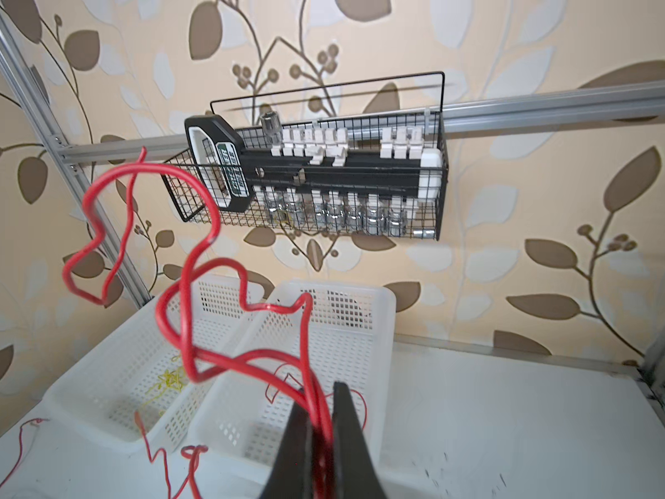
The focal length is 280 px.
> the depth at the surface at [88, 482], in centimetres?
44.5 centimetres.
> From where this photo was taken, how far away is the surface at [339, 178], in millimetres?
316 millimetres or so.
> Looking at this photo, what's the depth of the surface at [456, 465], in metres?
I'd estimate 0.413 metres.
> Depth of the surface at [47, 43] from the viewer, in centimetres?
Around 52.0 centimetres.
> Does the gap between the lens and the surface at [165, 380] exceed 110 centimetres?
No.
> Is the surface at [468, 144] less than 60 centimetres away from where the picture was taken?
Yes.
